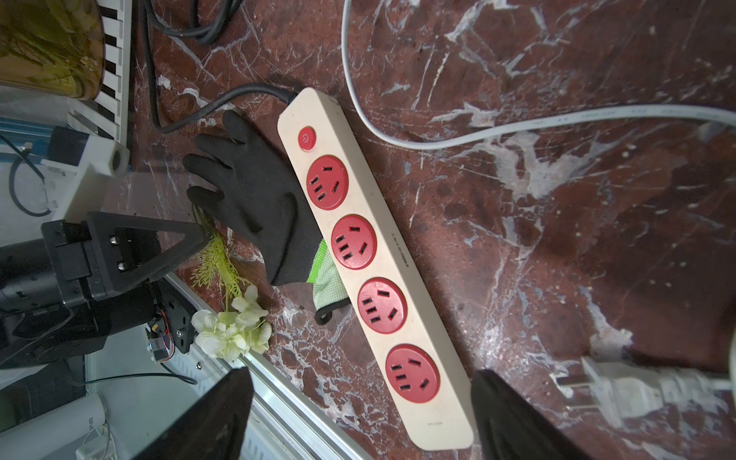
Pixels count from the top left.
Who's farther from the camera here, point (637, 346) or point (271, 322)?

point (271, 322)

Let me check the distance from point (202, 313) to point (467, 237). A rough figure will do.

0.32 meters

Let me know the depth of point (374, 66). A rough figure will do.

0.19 meters

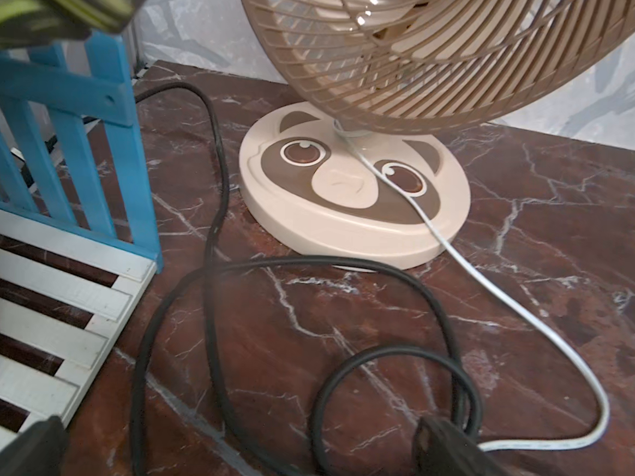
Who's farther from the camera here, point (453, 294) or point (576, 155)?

point (576, 155)

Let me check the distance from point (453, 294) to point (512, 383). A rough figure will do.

0.07 meters

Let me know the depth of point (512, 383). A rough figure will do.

0.28 meters

